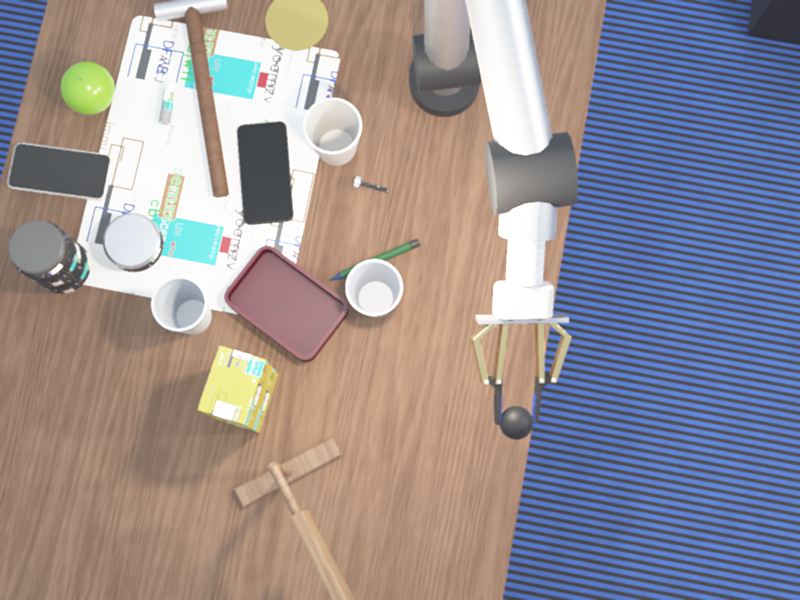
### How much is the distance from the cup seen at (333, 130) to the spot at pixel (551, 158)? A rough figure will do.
0.6 metres

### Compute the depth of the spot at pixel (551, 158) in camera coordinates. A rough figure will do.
1.3 metres

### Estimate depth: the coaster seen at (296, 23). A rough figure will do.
1.8 metres

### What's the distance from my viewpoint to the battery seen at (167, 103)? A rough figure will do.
1.8 metres

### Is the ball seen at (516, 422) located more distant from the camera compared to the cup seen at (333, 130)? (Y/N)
N

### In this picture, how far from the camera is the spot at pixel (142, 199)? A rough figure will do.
1.8 metres

